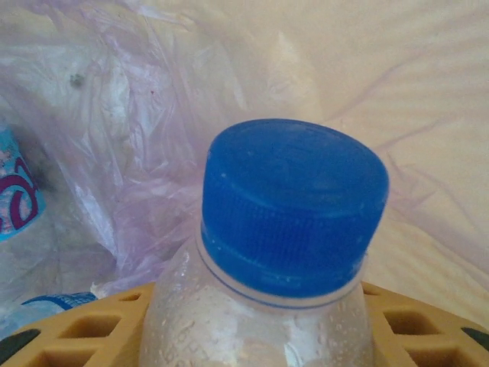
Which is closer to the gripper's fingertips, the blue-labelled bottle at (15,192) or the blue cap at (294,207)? blue cap
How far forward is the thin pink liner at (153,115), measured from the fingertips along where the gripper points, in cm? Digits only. 8.2
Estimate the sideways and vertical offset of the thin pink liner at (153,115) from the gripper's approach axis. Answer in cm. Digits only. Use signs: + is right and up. (-4.7, 3.8)
